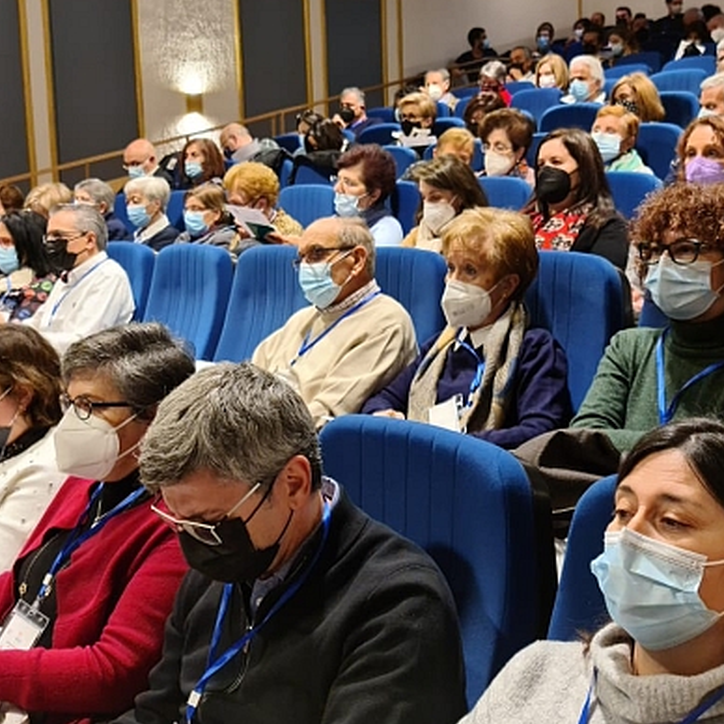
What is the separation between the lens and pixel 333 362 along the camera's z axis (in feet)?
7.57

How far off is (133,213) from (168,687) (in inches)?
140

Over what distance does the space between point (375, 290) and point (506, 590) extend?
51.4 inches

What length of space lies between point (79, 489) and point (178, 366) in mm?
266

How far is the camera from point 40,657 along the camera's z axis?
133 cm

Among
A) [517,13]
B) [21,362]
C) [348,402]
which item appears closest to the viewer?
[21,362]

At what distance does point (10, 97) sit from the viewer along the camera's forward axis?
7661 millimetres

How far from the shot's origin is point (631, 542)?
918mm

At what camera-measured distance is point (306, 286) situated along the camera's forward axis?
94.9 inches

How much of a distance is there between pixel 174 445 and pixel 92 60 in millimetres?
7662

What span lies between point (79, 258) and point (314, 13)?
6.67 meters

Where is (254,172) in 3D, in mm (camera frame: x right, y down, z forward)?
(-424, -750, 3823)

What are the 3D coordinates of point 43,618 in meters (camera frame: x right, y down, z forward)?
(-0.46, 0.37, 1.44)

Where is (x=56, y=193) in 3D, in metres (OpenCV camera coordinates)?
(-1.48, -0.82, 4.71)

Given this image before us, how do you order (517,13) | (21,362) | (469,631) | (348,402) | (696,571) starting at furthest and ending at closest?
(517,13) → (348,402) → (21,362) → (469,631) → (696,571)

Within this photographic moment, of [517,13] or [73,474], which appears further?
[517,13]

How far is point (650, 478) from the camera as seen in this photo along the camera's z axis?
3.04ft

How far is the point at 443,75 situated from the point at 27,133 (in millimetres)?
3361

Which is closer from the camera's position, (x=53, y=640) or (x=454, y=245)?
(x=53, y=640)

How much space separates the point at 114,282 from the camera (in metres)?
3.36

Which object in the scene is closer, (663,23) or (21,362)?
(21,362)

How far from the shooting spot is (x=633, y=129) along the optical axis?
349 cm

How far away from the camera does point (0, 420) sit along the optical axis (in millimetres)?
1832
